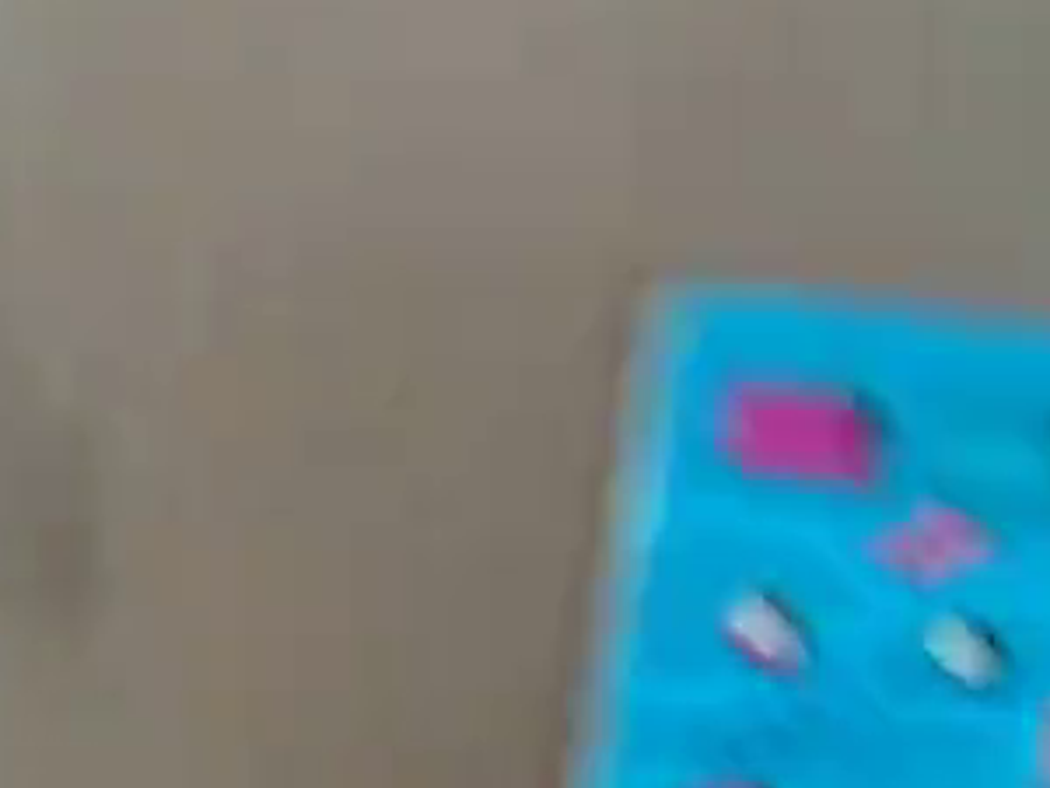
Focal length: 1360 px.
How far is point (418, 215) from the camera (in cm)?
21.6
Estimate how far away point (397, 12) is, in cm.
20.9
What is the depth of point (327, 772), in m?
0.238
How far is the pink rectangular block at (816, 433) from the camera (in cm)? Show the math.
Real size ≈ 2.5 cm
Edge pixels: (725, 424), (878, 440)
Apparent size = sqrt((878 - 725)^2 + (440 - 424)^2) = 154 px
Distance = focal length * real size / apparent size = 1360 * 2.5 / 154 = 22.1 cm
